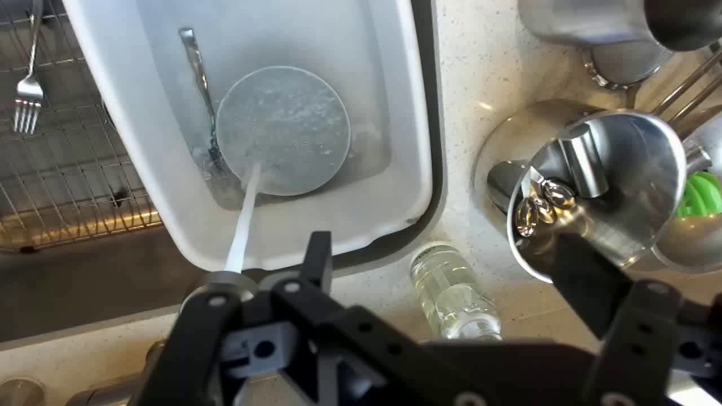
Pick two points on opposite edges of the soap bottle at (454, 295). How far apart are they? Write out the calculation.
True size: about 6.5 cm
Edge pixels: (422, 311), (479, 284)
Apparent size = sqrt((479 - 422)^2 + (311 - 284)^2) = 63 px
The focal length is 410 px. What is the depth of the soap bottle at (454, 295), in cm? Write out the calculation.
Depth = focal length * true size / apparent size = 410 * 6.5 / 63 = 42.3 cm
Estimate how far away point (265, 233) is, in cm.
52.9
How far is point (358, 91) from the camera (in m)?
0.59
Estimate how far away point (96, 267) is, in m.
0.59
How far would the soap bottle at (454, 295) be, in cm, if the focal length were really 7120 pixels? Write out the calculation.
Depth = focal length * true size / apparent size = 7120 * 6.5 / 63 = 734.6 cm
